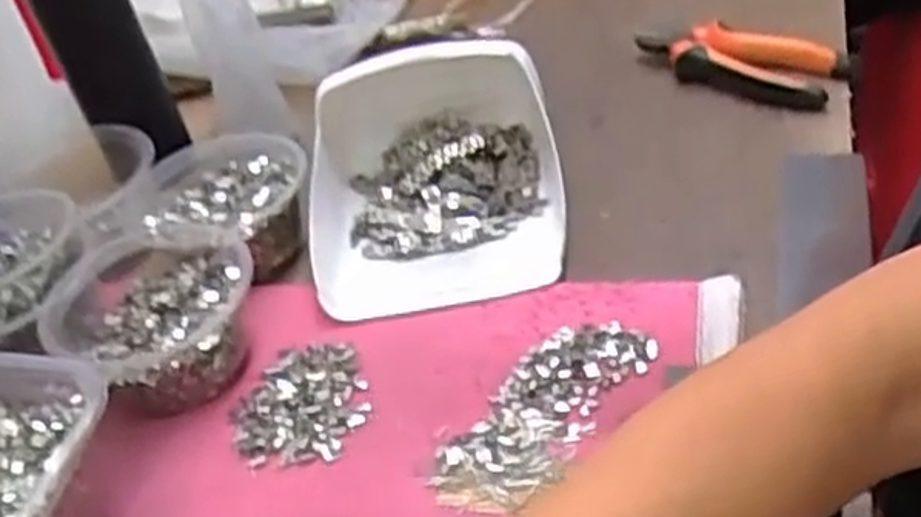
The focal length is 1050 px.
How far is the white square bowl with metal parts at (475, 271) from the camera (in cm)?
64.3
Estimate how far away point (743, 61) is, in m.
0.717
